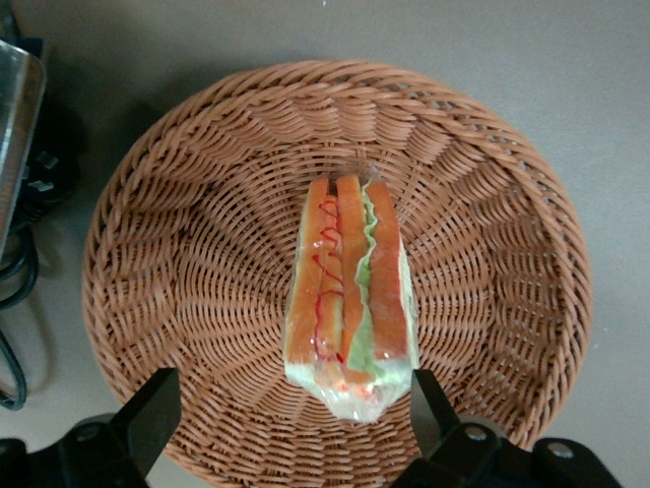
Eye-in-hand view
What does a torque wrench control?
How tightly a fastener is turned
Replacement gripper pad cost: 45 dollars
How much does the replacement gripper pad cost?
The replacement gripper pad costs 45 dollars.
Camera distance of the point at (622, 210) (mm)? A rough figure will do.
250 millimetres
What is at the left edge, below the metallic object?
It is a black cable.
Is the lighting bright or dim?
The lighting is fairly dim, with darker areas toward the corners.
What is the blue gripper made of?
The gripper is black, not blue.
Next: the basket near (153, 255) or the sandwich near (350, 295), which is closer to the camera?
The sandwich
